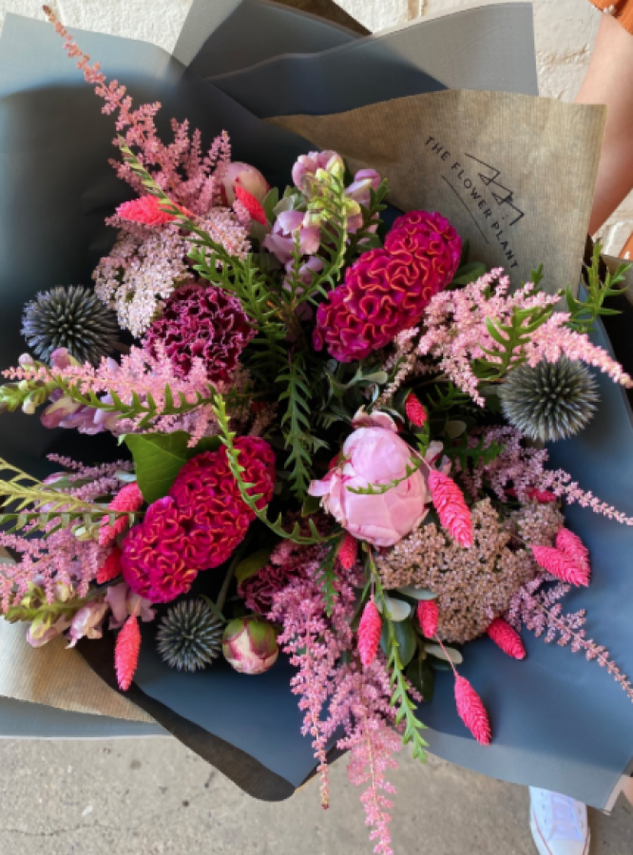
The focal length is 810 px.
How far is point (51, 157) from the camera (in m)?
0.51
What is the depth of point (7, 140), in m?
0.49
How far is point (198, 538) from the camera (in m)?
0.45
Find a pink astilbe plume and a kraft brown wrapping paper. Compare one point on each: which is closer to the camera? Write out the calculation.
Pink astilbe plume: pixel (498, 309), depth ~ 41.0 cm
Kraft brown wrapping paper: pixel (480, 170), depth ~ 49.6 cm
Compare the depths: 41.0 < 49.6
Closer to the camera: pink astilbe plume
